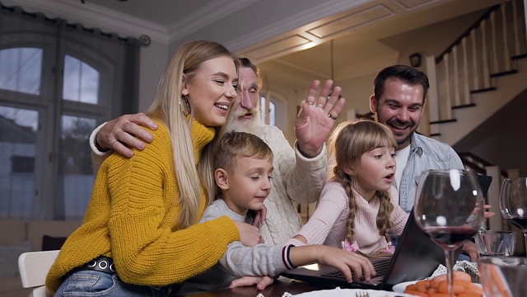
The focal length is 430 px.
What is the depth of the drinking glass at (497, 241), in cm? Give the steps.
Edges: (475, 242), (515, 243)
Real span ≈ 10.3 cm
Span in the image = √((515 - 475)² + (243 - 242)²) = 40 px
Depth = focal length · real span / span in the image = 430 · 10.3 / 40 = 110.7 cm
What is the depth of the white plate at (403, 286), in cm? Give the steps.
Edges: (392, 288), (418, 281)
Real span ≈ 4.8 cm
Span in the image = √((418 - 392)² + (288 - 281)²) = 27 px
Depth = focal length · real span / span in the image = 430 · 4.8 / 27 = 76.4 cm
